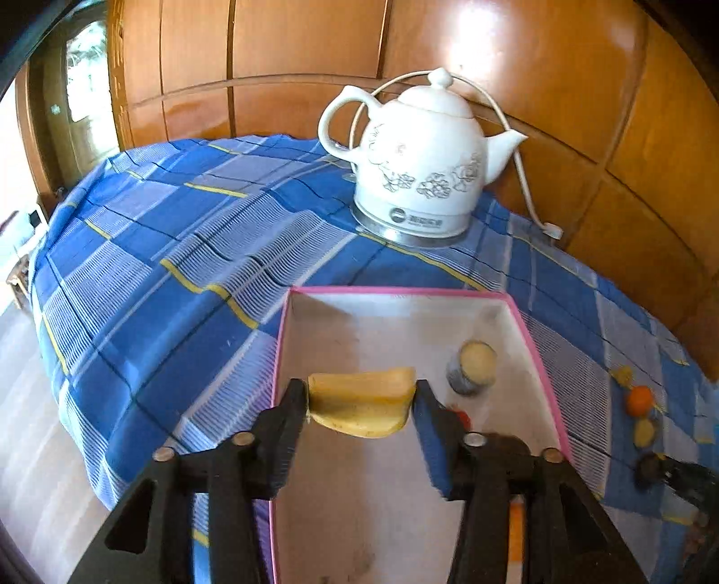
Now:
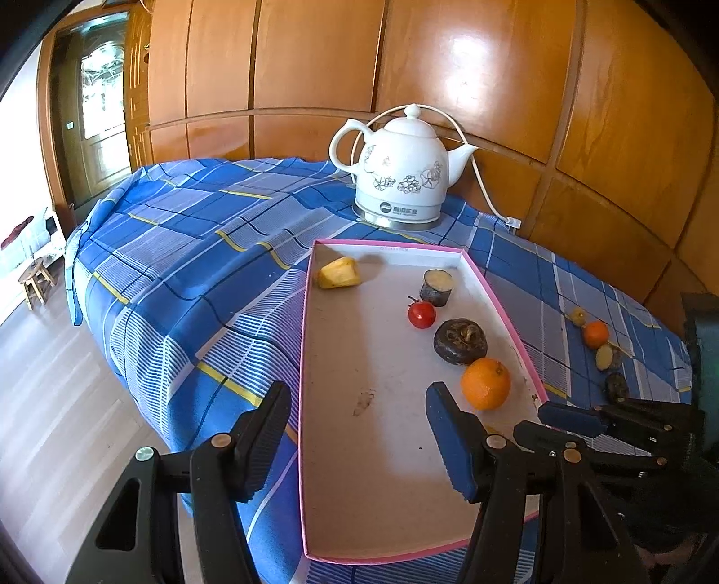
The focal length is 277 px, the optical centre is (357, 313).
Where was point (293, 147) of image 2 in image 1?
[279, 122]
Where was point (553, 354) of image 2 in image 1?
[595, 441]
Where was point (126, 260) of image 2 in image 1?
[71, 298]
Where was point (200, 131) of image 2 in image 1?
[177, 108]
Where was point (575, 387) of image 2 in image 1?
[610, 479]
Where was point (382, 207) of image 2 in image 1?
[393, 214]
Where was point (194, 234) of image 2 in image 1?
[143, 256]
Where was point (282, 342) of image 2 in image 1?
hidden
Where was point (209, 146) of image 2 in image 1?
[187, 124]
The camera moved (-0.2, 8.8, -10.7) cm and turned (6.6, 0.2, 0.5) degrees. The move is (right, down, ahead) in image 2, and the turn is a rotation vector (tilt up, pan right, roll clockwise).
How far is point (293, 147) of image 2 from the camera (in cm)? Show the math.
Match in image 1: (279, 122)
Lens distortion: too large to triangulate
Depth ~ 62.6 cm
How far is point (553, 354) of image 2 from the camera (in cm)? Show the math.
Match in image 1: (595, 441)
Lens distortion: too large to triangulate
Depth ~ 25.7 cm
